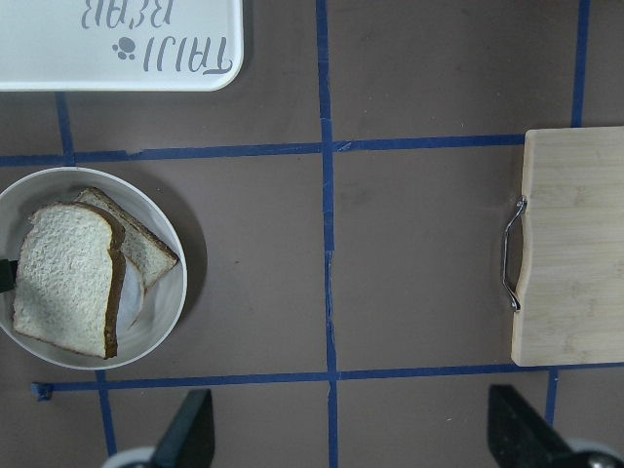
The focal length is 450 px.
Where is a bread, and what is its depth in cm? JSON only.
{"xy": [72, 262], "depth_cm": 40.8}
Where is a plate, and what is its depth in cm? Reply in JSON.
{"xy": [59, 184], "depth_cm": 42.3}
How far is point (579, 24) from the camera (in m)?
0.408
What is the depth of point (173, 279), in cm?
44.5
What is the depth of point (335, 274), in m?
0.455
